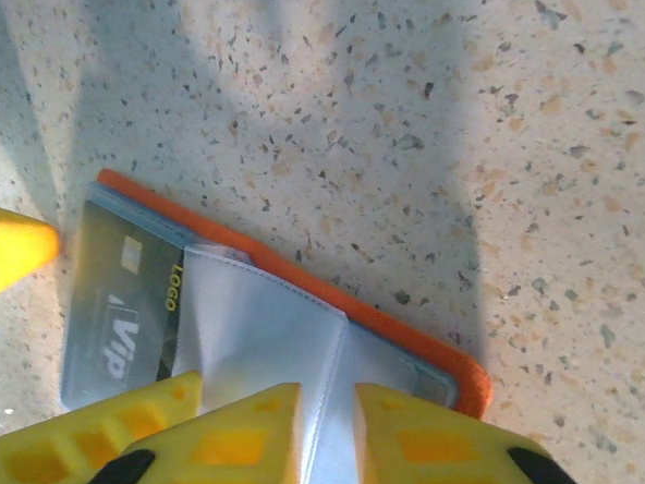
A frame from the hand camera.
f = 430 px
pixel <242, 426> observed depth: 7.1 centimeters.
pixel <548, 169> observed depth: 8.5 centimeters.
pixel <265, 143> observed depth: 11.9 centimeters.
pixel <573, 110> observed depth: 8.2 centimeters.
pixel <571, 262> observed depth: 8.5 centimeters.
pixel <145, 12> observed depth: 13.8 centimeters.
